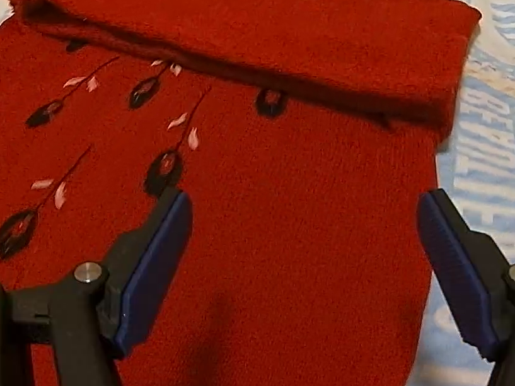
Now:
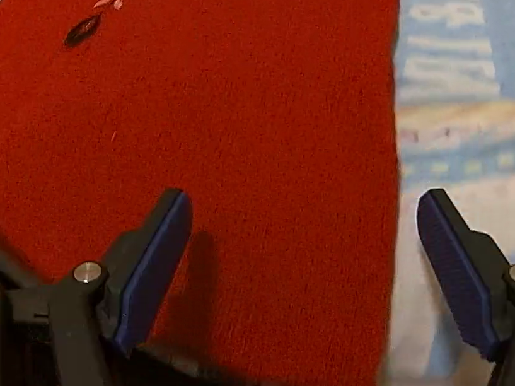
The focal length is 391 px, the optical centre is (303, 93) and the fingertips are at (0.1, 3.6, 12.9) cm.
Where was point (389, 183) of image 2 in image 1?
out of view
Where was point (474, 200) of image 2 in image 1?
out of view
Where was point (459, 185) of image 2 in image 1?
out of view
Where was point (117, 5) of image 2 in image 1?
[58, 201]
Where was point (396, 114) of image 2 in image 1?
out of view
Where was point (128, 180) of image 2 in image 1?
out of view
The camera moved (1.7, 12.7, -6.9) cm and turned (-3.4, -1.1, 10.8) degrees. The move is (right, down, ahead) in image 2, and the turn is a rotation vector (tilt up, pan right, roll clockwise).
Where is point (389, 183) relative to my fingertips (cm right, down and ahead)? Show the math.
In image 1: out of view, so can't triangulate
Depth by eye ~ 14.3 cm
Right of the camera ~ 3.3 cm
Down from the camera ~ 3.4 cm
Offset = (right, down, depth) - fingertips = (3.3, 3.4, 14.3) - (0.1, 3.6, 12.9) = (3.2, -0.2, 1.4) cm
Is that point where the fingertips would close? maybe
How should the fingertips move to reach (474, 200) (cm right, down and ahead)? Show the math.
In image 1: out of view, so can't triangulate
Depth by eye ~ 13.9 cm
Right of the camera ~ 6.8 cm
Down from the camera ~ 4.2 cm
Offset = (right, down, depth) - fingertips = (6.8, 4.2, 13.9) - (0.1, 3.6, 12.9) = (6.7, 0.6, 1.0) cm
Is that point where the fingertips would close? no
